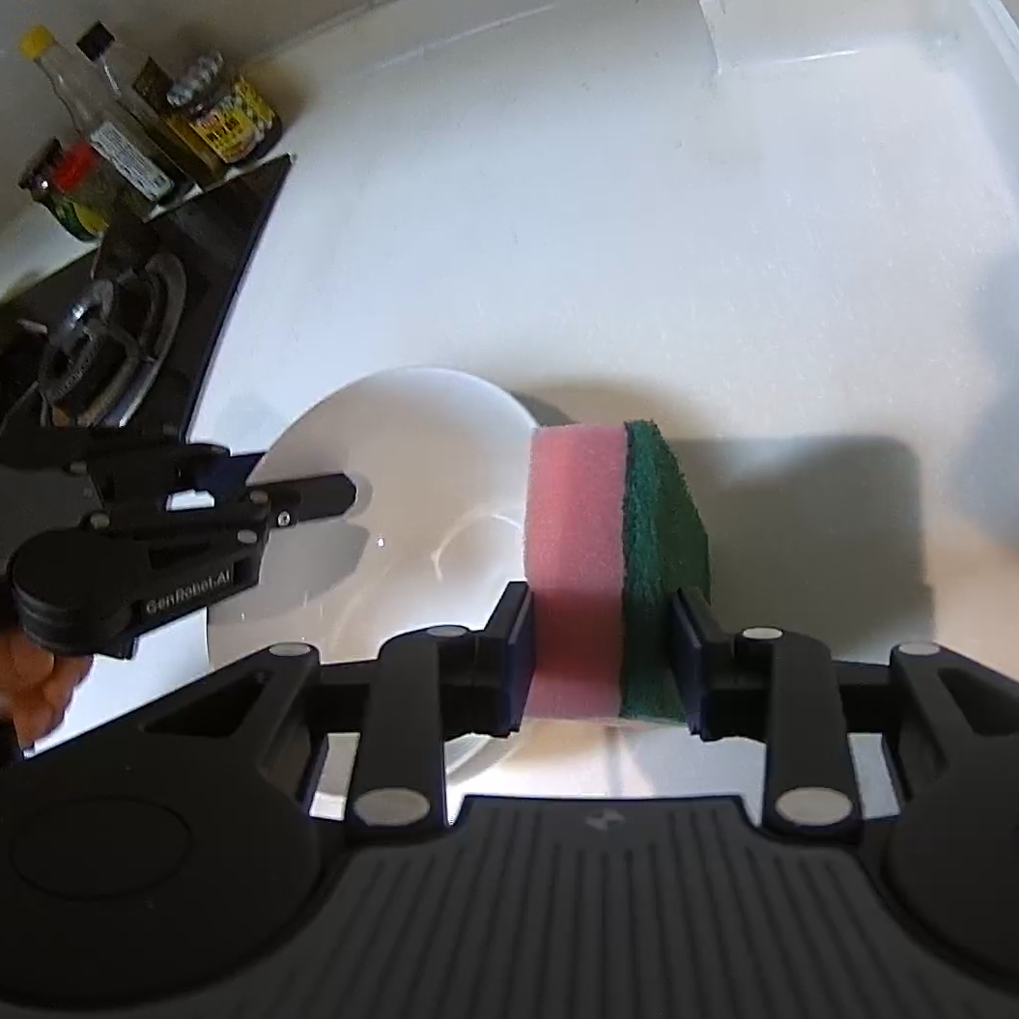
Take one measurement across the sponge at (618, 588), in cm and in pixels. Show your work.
Real size ≈ 5.6 cm
Edge pixels: (618, 425), (618, 718)
Size in pixels = 718 - 425 = 293 px
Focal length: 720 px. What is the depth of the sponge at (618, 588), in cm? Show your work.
Depth = focal length × real size / size in pixels = 720 × 5.6 / 293 = 13.8 cm
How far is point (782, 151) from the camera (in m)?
0.307
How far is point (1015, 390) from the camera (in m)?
0.221
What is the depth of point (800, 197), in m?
0.291
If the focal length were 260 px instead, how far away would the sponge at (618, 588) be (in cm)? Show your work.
Depth = focal length × real size / size in pixels = 260 × 5.6 / 293 = 5.0 cm
